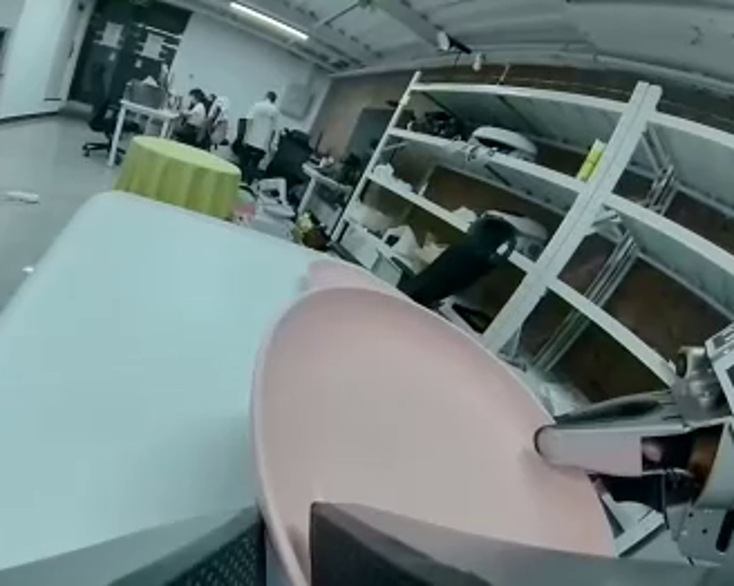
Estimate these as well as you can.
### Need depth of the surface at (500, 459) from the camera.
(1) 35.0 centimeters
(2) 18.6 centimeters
(2) 18.6 centimeters

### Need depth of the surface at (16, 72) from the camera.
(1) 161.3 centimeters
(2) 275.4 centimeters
(2) 275.4 centimeters

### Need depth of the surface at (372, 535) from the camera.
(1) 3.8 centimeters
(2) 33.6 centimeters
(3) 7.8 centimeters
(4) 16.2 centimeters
(3) 7.8 centimeters

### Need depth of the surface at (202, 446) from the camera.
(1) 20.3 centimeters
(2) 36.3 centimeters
(1) 20.3 centimeters

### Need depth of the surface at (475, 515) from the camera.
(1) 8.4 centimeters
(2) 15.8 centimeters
(2) 15.8 centimeters

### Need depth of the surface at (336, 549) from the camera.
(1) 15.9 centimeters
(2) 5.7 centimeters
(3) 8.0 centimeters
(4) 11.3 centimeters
(3) 8.0 centimeters

